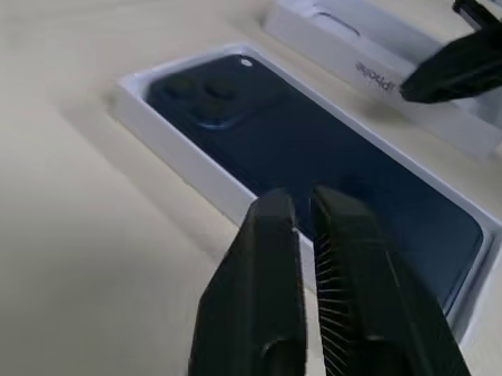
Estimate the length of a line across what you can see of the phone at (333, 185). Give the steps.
Real size ≈ 16.0 cm
Opposite edges: (178, 72), (464, 280)
Size in pixels = √((464 - 178)² + (280 - 72)²) = 354 px
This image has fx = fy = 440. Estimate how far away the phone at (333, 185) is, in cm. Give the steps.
Depth = focal length · real size / size in pixels = 440 · 16.0 / 354 = 19.9 cm
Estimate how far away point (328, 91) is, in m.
0.286
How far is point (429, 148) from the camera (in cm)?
27.1
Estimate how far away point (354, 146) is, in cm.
22.3
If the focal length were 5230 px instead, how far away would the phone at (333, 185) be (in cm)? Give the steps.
Depth = focal length · real size / size in pixels = 5230 · 16.0 / 354 = 236.4 cm
